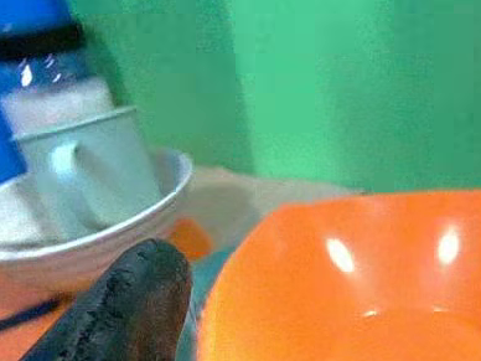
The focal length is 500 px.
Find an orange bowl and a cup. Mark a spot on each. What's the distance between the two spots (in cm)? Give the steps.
Orange bowl: at (357, 359), depth ≈ 25.5 cm
Cup: at (89, 166), depth ≈ 30.7 cm
Difference across the image ≈ 19.0 cm
Depth difference = 30.7 - 25.5 = 5.2 cm
Total distance = √(difference across the image² + depth difference²) = √(19.0² + 5.2²) = 19.7 cm
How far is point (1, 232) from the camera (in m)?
0.351
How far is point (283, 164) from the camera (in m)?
0.478
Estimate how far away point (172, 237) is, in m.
0.355
